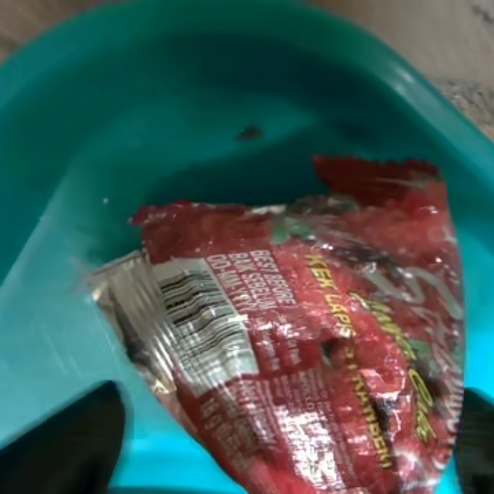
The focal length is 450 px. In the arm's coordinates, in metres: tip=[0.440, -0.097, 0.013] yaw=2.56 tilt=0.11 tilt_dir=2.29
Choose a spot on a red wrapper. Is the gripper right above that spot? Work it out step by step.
Red wrapper: pixel (305, 342)
Spot straight below the gripper: (280, 355)
Offset right in the image ≈ 0.002 m
Offset up in the image ≈ 0.028 m
Image right, in the arm's axes = (cos(yaw), sin(yaw)) = (cos(2.56), sin(2.56)) = (-0.836, 0.549)
Image up, in the arm's axes = (-sin(yaw), cos(yaw)) = (-0.549, -0.836)
Move = offset right × image right + offset up × image up = 0.002 × (-0.836, 0.549) + 0.028 × (-0.549, -0.836) = (-0.017, -0.022) m
Target = tip + move = (0.440, -0.097) + (-0.017, -0.022) = (0.423, -0.119) m
Distance to move = √((-0.017)² + (-0.022)²) = 0.028 m
Lined up (within 0.02 m)? 0.028 ≥ 0.02, so no
